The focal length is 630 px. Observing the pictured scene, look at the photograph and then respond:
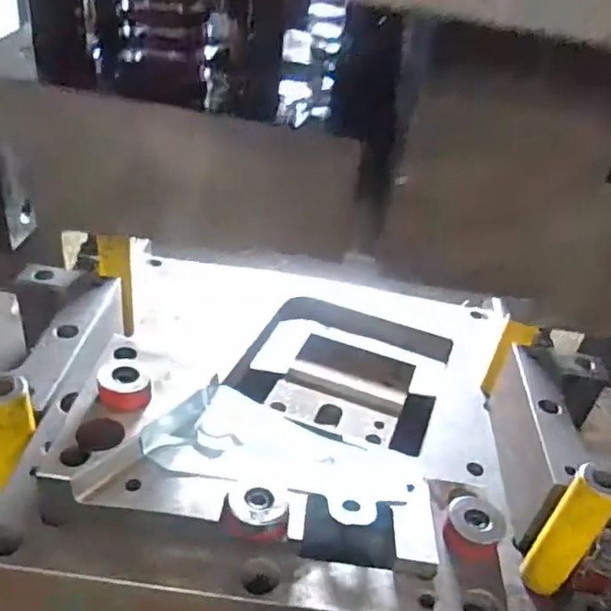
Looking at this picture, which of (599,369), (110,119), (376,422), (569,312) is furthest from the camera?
(376,422)

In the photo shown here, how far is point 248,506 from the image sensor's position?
429 millimetres

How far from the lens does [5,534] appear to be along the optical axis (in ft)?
1.40

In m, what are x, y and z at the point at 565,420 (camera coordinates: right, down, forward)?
(0.265, 0.122, 0.630)

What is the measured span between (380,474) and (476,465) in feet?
0.69

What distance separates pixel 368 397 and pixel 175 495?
45.3 cm

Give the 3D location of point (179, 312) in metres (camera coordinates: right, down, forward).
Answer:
(-0.173, 0.017, 0.874)

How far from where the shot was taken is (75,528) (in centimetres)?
44.0

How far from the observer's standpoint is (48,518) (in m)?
0.44

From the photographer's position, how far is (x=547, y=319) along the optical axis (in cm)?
32.4

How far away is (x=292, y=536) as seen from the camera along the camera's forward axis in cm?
42.8

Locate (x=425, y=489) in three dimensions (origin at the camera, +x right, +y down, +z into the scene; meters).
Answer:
(0.099, 0.155, 0.503)

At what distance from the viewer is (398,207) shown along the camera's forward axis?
0.24m

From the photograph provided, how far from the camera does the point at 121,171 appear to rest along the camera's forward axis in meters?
0.30

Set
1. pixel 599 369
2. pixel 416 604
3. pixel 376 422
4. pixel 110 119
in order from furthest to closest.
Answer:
pixel 376 422 → pixel 599 369 → pixel 416 604 → pixel 110 119

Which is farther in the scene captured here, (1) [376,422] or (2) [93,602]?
(1) [376,422]

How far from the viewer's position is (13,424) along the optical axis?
50.0 cm

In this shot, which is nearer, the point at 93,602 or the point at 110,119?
the point at 110,119

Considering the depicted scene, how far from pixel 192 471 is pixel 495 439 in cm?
40.4

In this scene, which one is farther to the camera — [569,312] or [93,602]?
[93,602]

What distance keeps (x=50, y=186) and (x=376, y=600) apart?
13.06 inches

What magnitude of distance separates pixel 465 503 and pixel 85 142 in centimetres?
36.9

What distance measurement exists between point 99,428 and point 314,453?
0.597 ft
